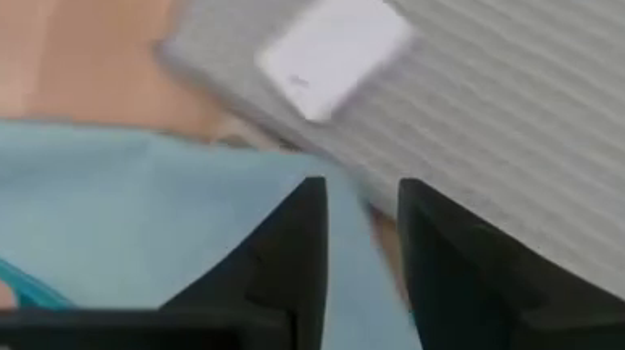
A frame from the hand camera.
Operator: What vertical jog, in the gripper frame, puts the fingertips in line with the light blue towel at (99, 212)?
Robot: Move 4 cm down.
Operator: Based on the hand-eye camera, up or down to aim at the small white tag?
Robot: Move up in the image.
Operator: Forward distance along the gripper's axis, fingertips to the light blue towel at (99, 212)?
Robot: Something like 7 cm.
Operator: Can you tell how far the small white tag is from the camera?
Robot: I'd estimate 19 cm.
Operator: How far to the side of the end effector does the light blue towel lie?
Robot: Close to 8 cm left.
